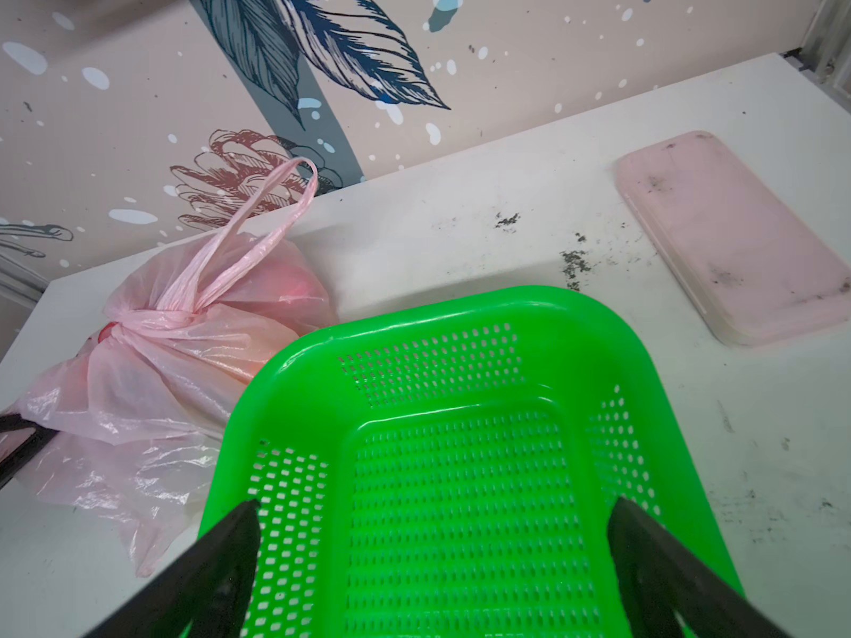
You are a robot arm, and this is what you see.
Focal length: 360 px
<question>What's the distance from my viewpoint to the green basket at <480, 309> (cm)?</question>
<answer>about 23.6cm</answer>
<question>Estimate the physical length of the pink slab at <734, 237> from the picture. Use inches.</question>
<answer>about 7.8in</answer>
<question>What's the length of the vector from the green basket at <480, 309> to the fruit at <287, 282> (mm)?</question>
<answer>about 204mm</answer>
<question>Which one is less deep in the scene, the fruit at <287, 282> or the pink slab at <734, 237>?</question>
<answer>the pink slab</answer>
